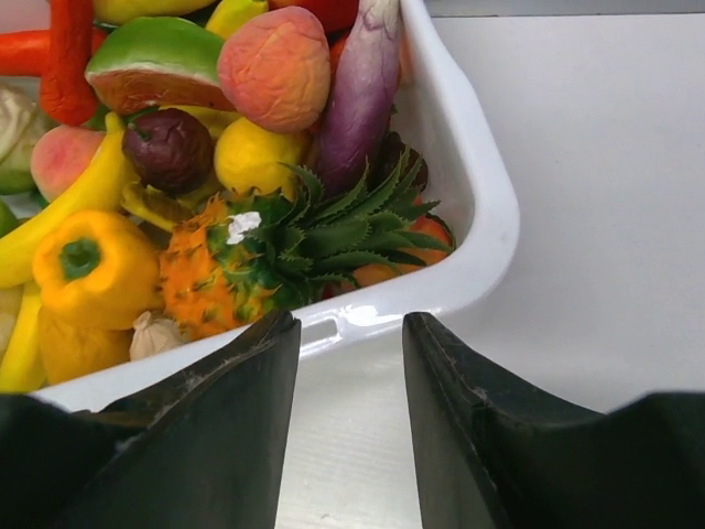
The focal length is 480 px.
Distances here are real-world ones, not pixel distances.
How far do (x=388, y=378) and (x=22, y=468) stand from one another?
314 millimetres

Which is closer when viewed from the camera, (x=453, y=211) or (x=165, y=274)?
(x=453, y=211)

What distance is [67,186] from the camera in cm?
35.1

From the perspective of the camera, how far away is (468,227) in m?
0.205

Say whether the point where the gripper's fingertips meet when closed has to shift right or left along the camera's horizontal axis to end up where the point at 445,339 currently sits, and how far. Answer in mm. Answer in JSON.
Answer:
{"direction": "right", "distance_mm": 23}

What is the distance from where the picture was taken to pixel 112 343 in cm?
33.7

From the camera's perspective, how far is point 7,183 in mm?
383

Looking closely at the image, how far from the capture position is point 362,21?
246 mm

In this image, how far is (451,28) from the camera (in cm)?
39.1

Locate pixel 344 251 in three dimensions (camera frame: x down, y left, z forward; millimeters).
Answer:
(-6, 4, 244)

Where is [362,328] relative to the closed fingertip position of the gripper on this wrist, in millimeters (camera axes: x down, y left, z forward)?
(10, -6, 52)

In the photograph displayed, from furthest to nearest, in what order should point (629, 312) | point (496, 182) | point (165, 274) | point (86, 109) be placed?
1. point (86, 109)
2. point (629, 312)
3. point (165, 274)
4. point (496, 182)

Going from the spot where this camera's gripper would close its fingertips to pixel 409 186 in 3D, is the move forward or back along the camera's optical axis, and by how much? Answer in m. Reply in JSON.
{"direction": "forward", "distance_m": 0.101}

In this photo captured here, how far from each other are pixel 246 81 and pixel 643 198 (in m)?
0.277

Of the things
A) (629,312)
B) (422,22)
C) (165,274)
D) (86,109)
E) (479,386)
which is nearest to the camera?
(479,386)

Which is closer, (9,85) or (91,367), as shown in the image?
(91,367)

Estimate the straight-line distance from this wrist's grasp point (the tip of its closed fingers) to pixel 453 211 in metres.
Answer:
0.107

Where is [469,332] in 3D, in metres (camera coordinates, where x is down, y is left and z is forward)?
(0.048, -0.083, 0.333)

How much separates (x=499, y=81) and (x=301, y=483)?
33.7 cm

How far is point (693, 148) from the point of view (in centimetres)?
32.9

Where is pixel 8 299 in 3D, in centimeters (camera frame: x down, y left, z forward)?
(2.7, 26.7, 36.8)

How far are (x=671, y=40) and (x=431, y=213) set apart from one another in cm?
24.8

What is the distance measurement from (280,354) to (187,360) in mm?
106

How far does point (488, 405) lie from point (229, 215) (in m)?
0.220

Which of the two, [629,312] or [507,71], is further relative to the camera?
[507,71]

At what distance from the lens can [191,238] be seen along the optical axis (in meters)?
0.275

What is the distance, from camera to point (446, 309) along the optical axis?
0.197m
